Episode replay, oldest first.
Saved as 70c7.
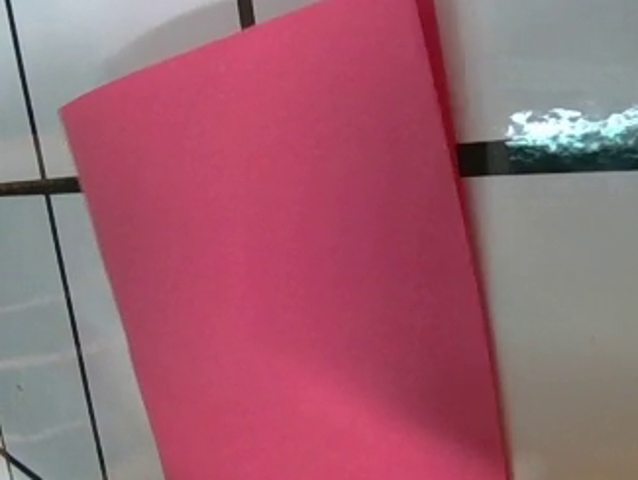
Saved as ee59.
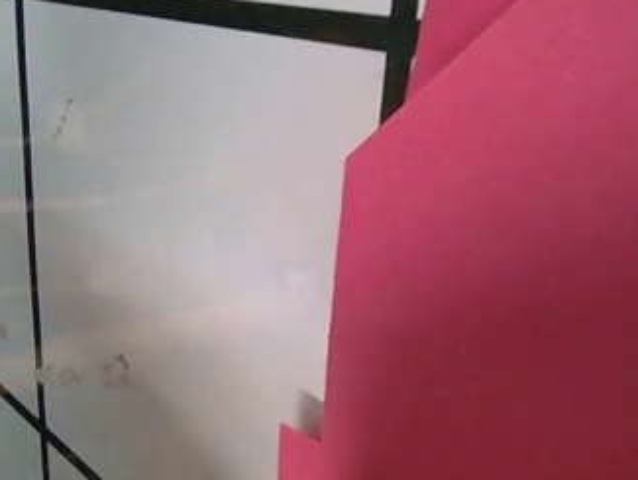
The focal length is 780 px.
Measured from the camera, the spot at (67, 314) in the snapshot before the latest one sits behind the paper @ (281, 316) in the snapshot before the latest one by 81 millimetres.
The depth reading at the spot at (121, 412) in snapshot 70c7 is 193 millimetres.
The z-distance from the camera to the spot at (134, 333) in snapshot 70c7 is 173 millimetres.
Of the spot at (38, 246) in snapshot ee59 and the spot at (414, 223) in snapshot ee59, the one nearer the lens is the spot at (414, 223) in snapshot ee59.
